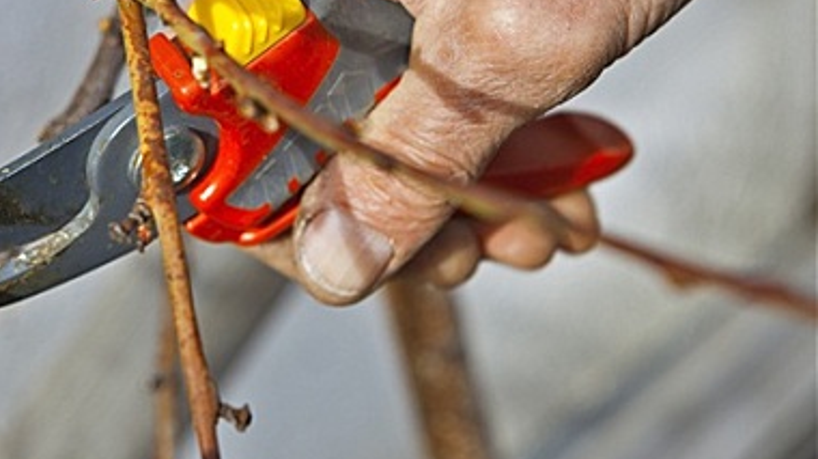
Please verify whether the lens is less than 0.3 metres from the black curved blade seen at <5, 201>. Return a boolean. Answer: false
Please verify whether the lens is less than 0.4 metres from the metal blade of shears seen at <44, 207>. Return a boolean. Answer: false
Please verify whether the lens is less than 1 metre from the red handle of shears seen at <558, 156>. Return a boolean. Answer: true
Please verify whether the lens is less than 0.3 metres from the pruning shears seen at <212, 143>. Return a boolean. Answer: false
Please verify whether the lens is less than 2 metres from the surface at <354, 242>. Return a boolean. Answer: true
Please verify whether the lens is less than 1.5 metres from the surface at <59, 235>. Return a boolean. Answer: true
